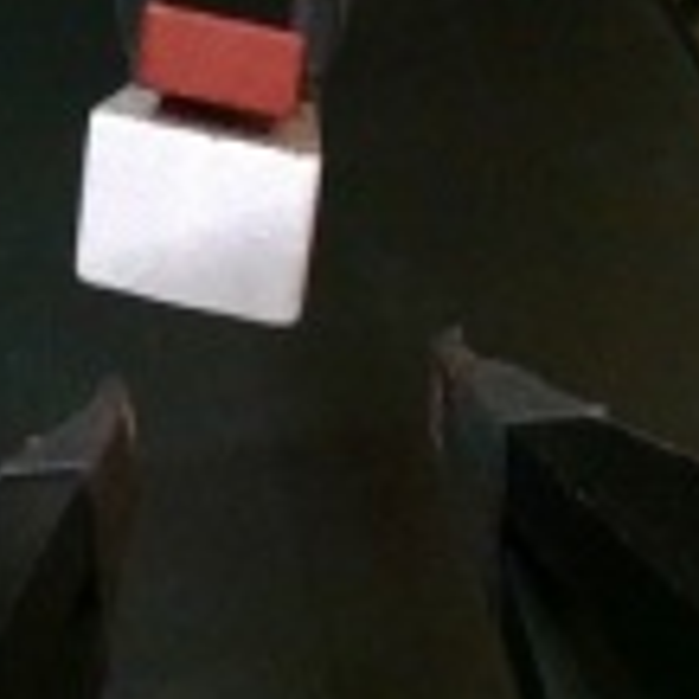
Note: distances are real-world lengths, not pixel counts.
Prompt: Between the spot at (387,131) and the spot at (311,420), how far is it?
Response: around 115 mm

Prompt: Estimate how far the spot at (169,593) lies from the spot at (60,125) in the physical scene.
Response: around 157 mm

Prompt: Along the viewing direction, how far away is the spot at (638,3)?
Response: around 492 mm

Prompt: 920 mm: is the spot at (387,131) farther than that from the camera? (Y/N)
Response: N

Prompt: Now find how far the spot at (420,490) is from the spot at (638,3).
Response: around 245 mm

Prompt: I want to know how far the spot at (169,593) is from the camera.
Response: around 318 mm

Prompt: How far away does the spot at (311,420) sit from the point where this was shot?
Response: around 356 mm

